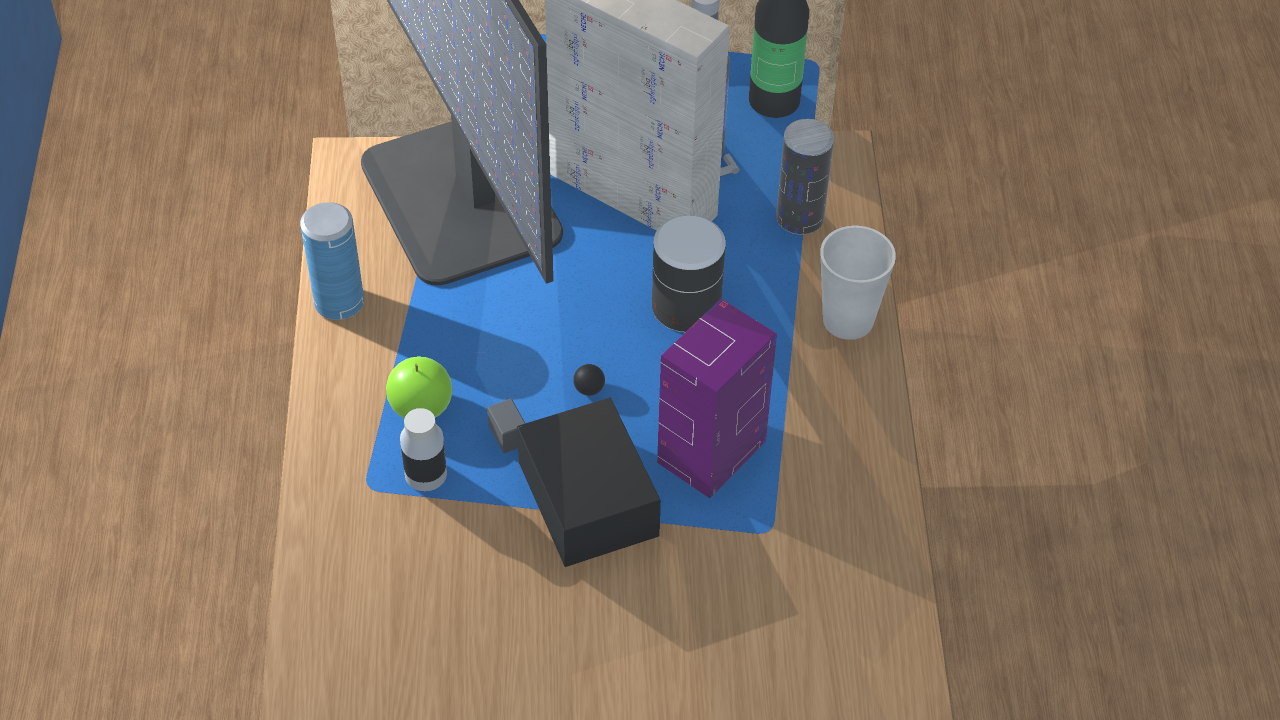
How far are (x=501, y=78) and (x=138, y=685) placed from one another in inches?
48.49

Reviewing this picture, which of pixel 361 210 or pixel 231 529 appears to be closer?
pixel 361 210

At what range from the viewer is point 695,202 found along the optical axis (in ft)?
7.237

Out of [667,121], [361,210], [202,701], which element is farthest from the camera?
[202,701]

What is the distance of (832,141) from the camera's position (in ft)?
7.126

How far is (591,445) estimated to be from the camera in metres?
2.007

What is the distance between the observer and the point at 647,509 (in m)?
1.972

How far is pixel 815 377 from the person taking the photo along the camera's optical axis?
2144 millimetres

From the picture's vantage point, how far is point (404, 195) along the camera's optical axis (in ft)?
7.480

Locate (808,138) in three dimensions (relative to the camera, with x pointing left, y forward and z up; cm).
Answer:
(-17.8, 217.0, 23.3)

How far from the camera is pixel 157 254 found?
3.259 meters

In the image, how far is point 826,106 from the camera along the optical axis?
2.799m

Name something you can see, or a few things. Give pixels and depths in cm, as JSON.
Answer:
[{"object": "can", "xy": [804, 176], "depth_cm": 218.7}, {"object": "block", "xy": [505, 424], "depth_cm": 205.8}]

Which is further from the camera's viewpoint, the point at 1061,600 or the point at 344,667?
the point at 1061,600

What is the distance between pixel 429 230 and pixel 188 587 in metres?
0.879

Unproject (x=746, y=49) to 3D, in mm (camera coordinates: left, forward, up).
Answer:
(-140, 2711, 409)

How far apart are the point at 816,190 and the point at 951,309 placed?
3.448ft

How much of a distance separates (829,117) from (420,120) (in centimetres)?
55.8
